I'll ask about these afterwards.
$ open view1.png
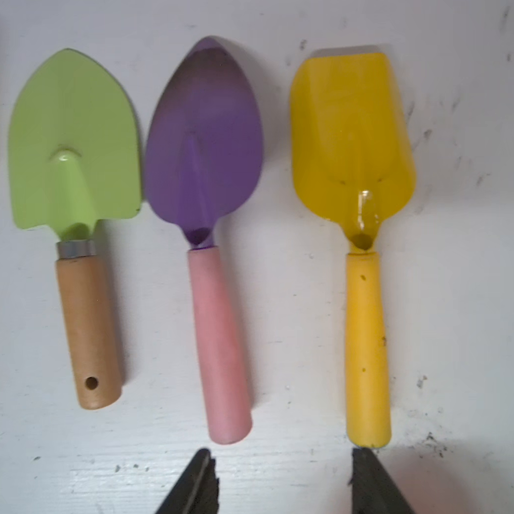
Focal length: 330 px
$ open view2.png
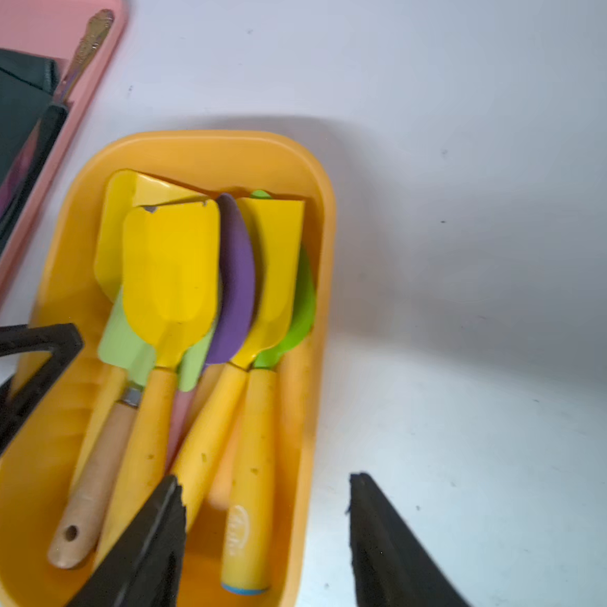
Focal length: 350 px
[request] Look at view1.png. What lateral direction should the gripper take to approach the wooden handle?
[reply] Left
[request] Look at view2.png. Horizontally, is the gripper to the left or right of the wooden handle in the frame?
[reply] Right
